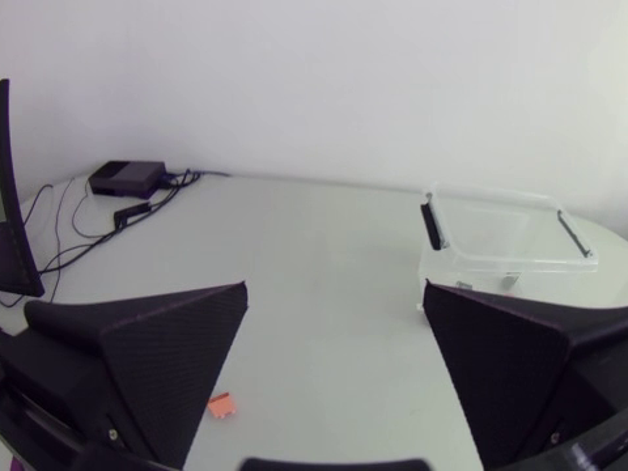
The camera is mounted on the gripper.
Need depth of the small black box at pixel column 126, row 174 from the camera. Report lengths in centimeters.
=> 70.4
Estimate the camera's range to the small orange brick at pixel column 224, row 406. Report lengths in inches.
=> 12.2
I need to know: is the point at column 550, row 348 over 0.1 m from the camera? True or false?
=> False.
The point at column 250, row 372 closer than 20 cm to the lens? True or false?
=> False.
